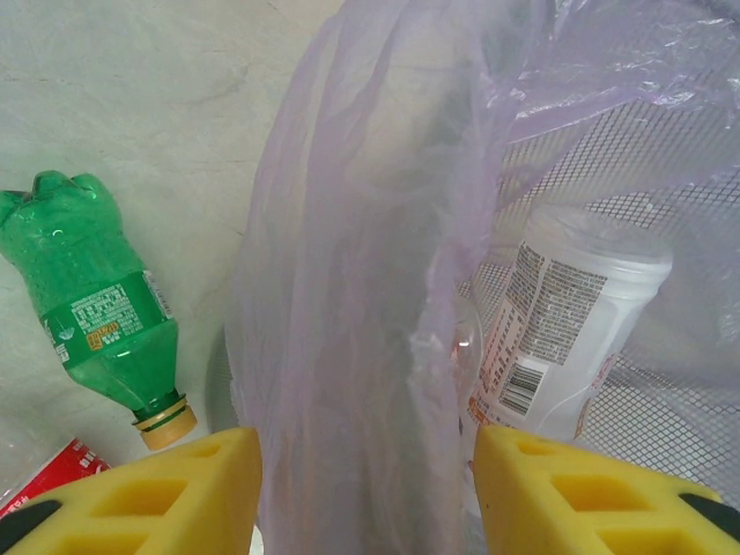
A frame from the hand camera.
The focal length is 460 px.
Which side of the gripper jaws is the white label @ (567, 325) on in the image, right or left? Answer: right
Which way do you shift the gripper sideways to widen the gap between it and the green bottle @ (98, 306)? Answer: right
gripper goes 250 mm forward, fingertips past the green bottle @ (98, 306)? Answer: yes
Is a 300 mm forward movement of the gripper going to overshoot the white label @ (567, 325) with the fingertips? Answer: yes
